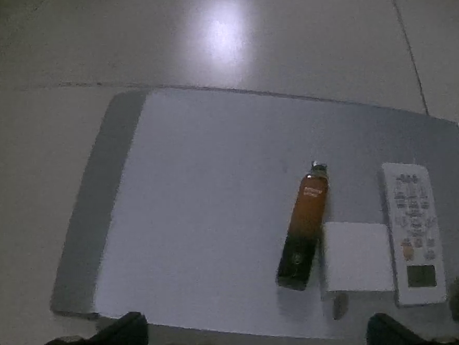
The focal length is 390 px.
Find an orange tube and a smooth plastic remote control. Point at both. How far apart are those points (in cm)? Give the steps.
Orange tube: at (306, 225), depth: about 32.3 cm
Smooth plastic remote control: at (412, 225), depth: about 33.4 cm
Difference across the image: about 9.9 cm
Depth difference = 33.4 - 32.3 = 1.1 cm
Total distance = sqrt(difference across the image^2 + depth difference^2) = sqrt(9.9^2 + 1.1^2) = 10.0 cm
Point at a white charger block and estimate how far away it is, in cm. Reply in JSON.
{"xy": [355, 261], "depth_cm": 30.7}
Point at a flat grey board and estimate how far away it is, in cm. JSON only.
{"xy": [209, 198], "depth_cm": 35.3}
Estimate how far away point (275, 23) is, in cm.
48.4
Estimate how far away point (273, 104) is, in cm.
40.9
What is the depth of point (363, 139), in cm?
39.5
